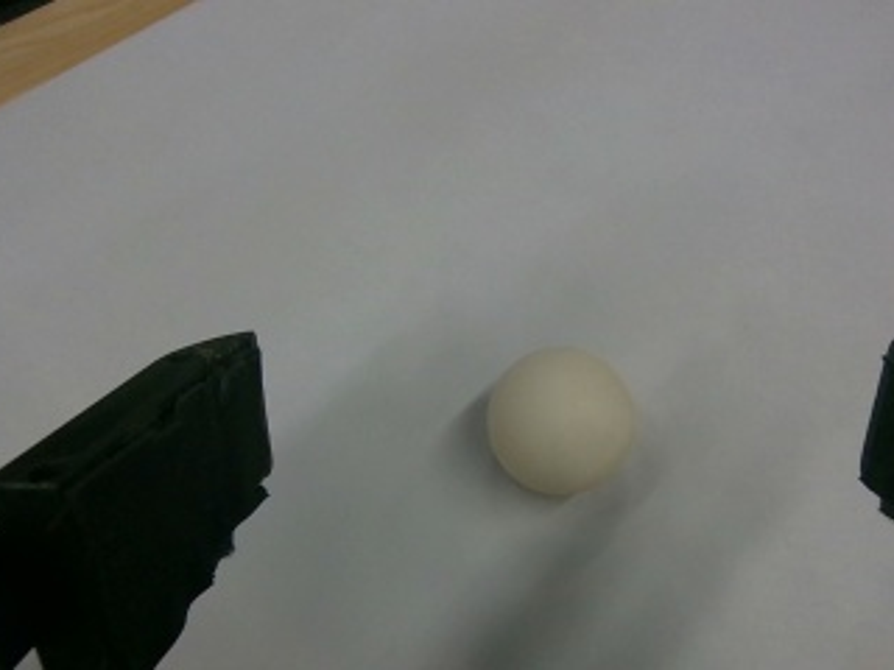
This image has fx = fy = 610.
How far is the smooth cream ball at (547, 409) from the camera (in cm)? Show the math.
True span ≈ 3.8 cm
Edges: (509, 370), (611, 473)
Span in pixels = √((611 - 509)² + (473 - 370)²) = 145 px
Depth = focal length × true span / span in pixels = 610 × 3.8 / 145 = 16.0 cm
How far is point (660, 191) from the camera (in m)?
0.23
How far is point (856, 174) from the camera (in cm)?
23.4
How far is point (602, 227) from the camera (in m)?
0.22
